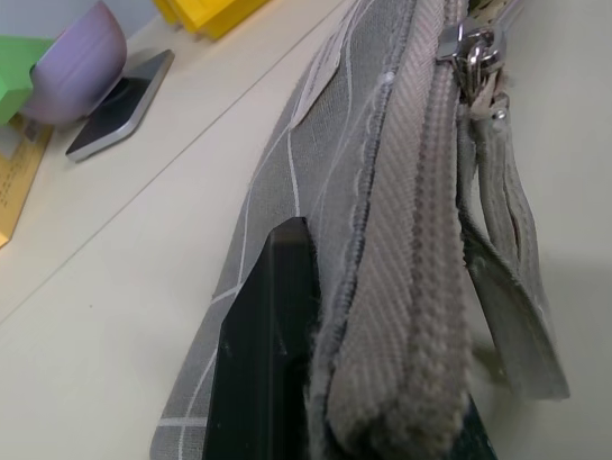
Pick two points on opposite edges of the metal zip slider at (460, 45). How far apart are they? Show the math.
True span ~ 1.0 cm
Endpoints: (443, 31), (493, 72)
Span in the image = sqrt((493 - 443)**2 + (72 - 31)**2) = 65 px
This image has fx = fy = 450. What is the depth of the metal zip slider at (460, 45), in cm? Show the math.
Depth = focal length * true span / span in the image = 450 * 1.0 / 65 = 6.9 cm
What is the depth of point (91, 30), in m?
0.372
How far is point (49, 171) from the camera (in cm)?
39.3
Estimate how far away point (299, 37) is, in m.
0.302
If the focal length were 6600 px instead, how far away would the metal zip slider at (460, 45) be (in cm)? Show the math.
Depth = focal length * true span / span in the image = 6600 * 1.0 / 65 = 101.5 cm
